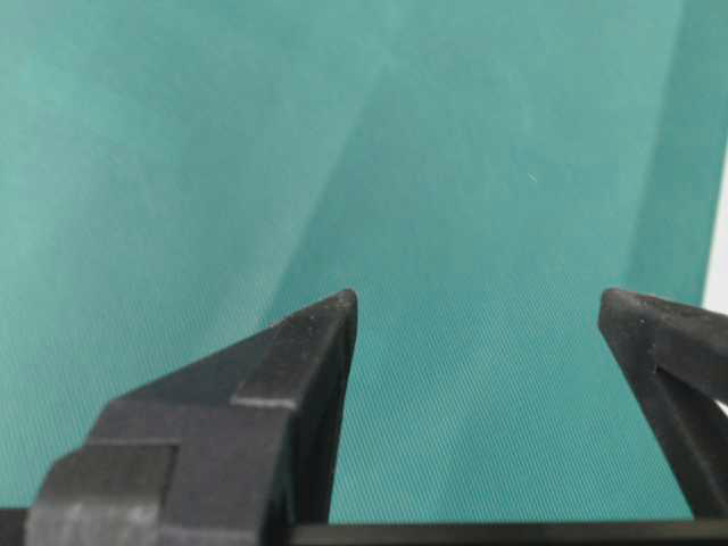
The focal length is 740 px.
sensor-to-point at (x=554, y=469) distance ... 26 cm
the point at (x=61, y=275) depth (from camera) ... 24 cm
3D dist the point at (x=495, y=46) to the point at (x=32, y=124) ... 19 cm
